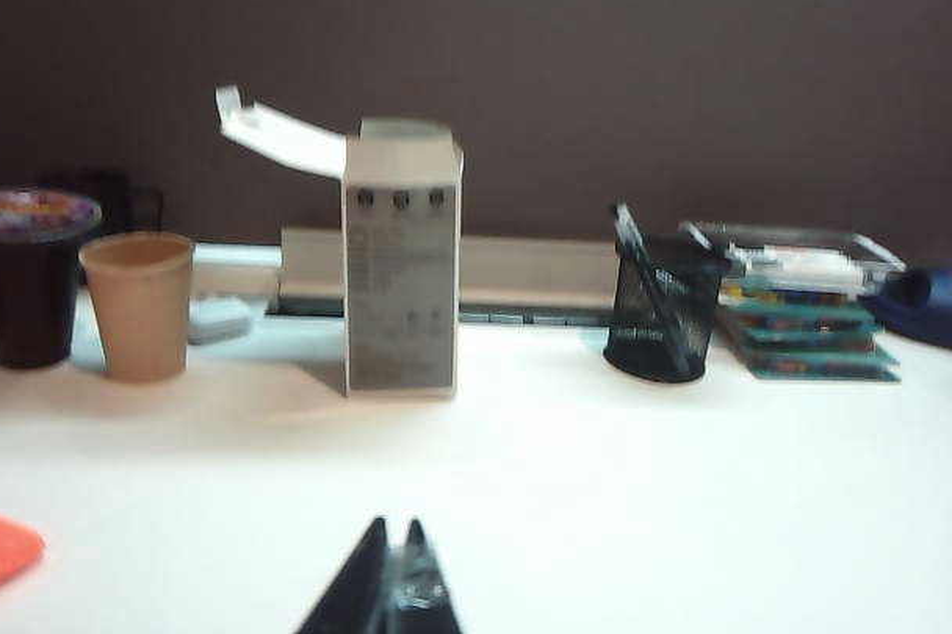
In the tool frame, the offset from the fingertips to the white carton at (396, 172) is 1.5 inches to the left, 3.6 inches down and 14.2 inches forward.
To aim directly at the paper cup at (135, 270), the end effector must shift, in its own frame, down.
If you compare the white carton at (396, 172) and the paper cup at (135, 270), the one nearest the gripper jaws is the white carton.
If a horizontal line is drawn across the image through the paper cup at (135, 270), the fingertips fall below it.
